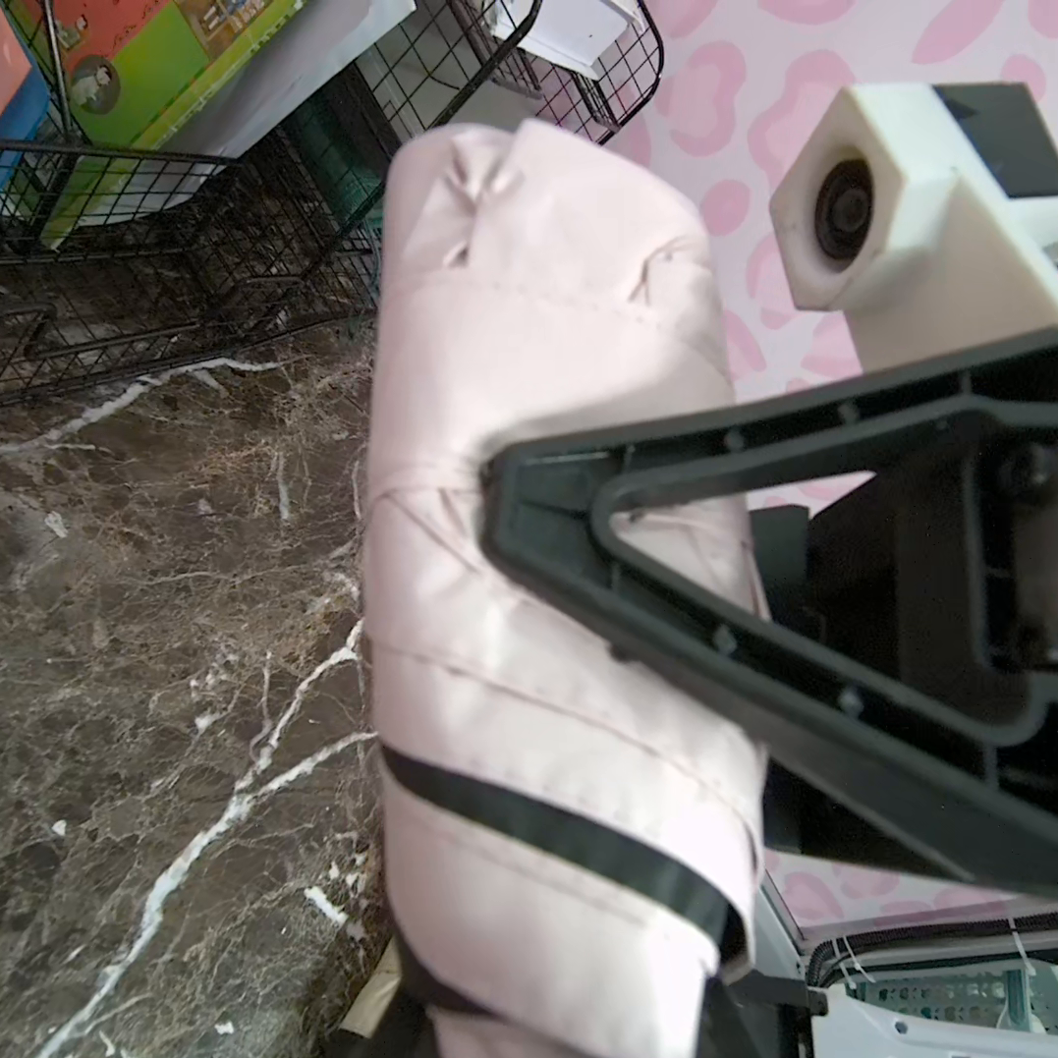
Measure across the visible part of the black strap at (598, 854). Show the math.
Physical span ≈ 4.5 cm
Opposite edges: (407, 755), (739, 928)
Apparent span = √((739 − 407)² + (928 − 755)²) = 374 px
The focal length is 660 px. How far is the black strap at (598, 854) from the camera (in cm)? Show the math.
Distance = focal length × physical span / apparent span = 660 × 4.5 / 374 = 7.9 cm
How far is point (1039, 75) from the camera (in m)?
0.41
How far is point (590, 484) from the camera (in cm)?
8.3
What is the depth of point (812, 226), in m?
0.14
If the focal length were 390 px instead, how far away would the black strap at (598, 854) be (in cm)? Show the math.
Distance = focal length × physical span / apparent span = 390 × 4.5 / 374 = 4.7 cm
